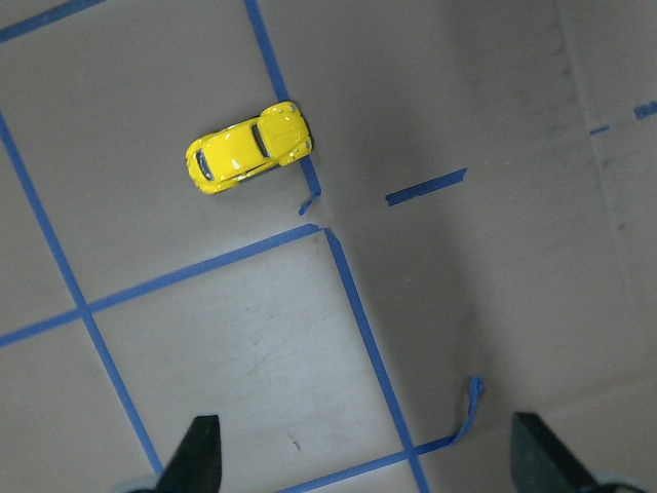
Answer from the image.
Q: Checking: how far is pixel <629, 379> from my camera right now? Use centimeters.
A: about 45.1 cm
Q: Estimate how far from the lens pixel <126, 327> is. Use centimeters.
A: about 44.8 cm
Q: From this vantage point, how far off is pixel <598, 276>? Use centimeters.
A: about 43.3 cm
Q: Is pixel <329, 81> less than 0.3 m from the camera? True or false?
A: false
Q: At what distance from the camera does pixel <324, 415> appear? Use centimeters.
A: about 46.1 cm
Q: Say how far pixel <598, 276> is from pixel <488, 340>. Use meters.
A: about 0.115 m
